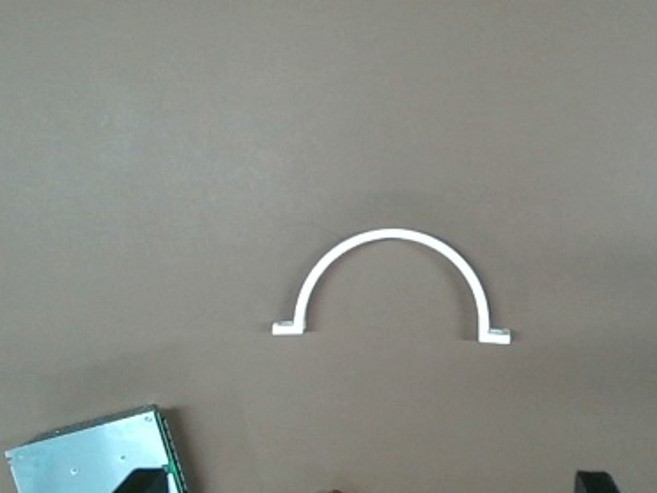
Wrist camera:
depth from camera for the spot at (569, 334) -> 57.2 cm.
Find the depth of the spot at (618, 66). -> 55.5 cm.
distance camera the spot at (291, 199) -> 59.6 cm.
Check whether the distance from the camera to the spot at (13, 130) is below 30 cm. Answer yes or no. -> No.
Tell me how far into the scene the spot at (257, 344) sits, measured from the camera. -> 60.7 cm.
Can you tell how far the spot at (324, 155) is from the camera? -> 59.0 cm.
